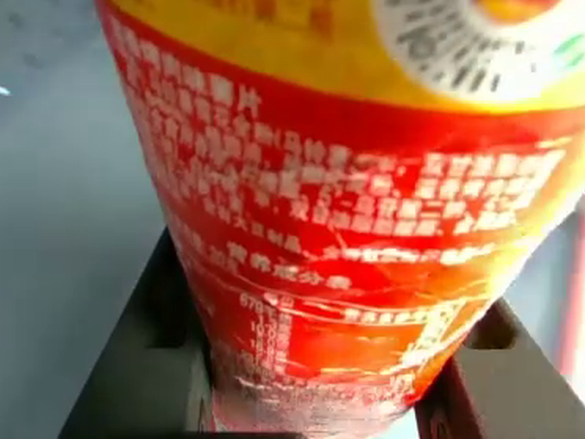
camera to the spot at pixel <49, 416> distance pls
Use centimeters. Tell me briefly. About 19.5 cm.
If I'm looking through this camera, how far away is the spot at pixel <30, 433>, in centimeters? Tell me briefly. Looks like 19.1 cm.
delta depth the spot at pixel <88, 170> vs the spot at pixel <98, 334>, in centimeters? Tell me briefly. About 4.9 cm.
